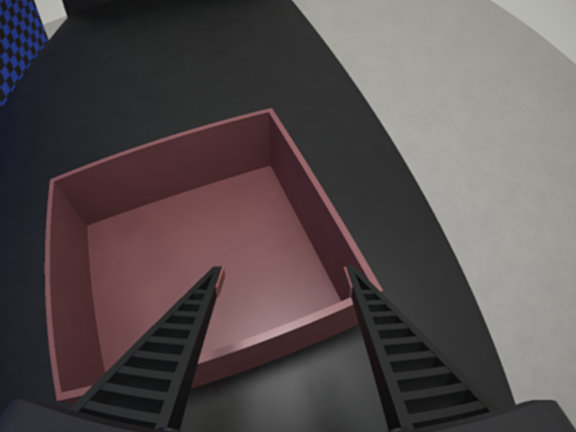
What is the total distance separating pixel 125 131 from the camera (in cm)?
38.6

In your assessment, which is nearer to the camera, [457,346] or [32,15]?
[457,346]

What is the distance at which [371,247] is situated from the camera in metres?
0.296

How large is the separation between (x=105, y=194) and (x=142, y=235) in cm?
5.4

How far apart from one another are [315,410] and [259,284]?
112 millimetres

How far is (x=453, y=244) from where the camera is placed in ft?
4.320

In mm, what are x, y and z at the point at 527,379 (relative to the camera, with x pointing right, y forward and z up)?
(953, 959, -650)

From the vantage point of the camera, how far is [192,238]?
295 millimetres

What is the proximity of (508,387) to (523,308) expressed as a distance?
4.123 ft

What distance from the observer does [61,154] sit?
14.33 inches

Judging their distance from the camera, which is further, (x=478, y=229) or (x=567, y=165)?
(x=567, y=165)

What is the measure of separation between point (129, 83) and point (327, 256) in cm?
42.1

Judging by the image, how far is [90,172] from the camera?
0.253 m

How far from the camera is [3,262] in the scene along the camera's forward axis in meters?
0.271

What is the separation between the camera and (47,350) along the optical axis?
0.225 m

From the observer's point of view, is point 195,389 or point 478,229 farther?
point 478,229

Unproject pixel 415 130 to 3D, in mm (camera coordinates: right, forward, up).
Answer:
(723, 1736, 485)
